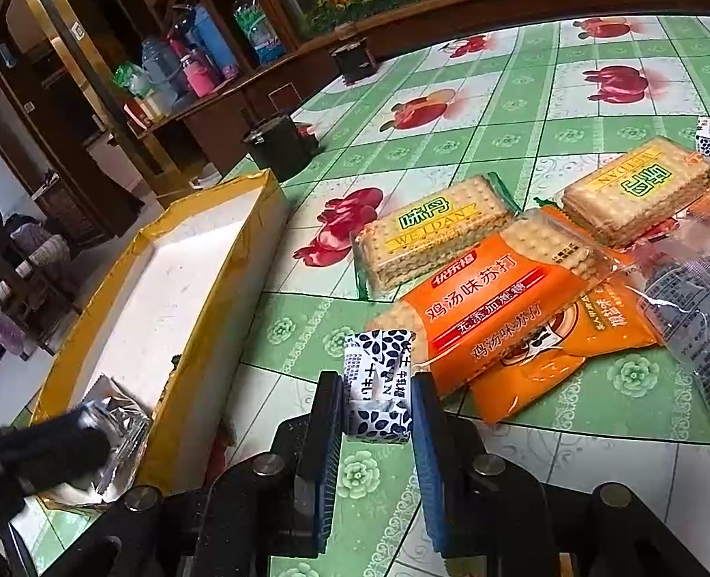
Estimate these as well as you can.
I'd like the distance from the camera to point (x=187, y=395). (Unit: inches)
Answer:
8.2 in.
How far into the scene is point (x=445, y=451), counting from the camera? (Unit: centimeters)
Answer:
8.4 cm.
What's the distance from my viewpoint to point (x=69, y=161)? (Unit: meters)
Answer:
2.990 m.
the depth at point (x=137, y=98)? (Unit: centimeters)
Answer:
171.7 cm.
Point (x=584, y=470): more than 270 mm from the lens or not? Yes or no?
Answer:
No.
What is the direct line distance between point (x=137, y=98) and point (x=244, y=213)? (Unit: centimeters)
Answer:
186.5 cm.
